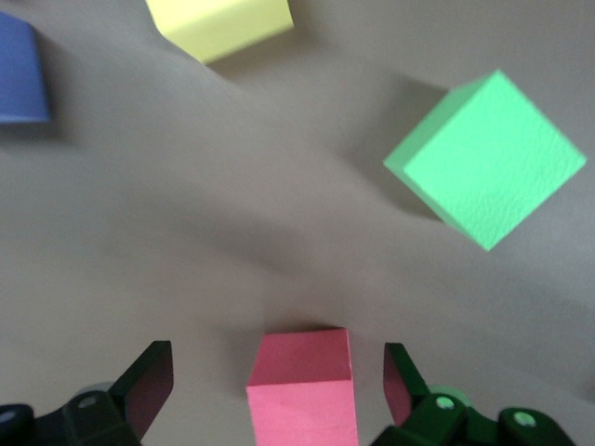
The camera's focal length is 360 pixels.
[request] Is the gap between the fingertips and the yellow block at pixel 209,28 smaller than 90 millimeters? Answer yes or no.
[reply] no
[request] Hey, is the green block at pixel 484,158 within 300 millimeters of your fingertips right now? Answer yes or no.
[reply] yes
[request] Lateral offset, tool tip to the pink-red block at pixel 300,386 in mm? Roughly is fine.
[reply] right 10 millimeters
[request] how far ahead of the gripper tips is the pink-red block at pixel 300,386 along its axis
Measure in mm. Roughly is fine.
[reply] 41 millimeters
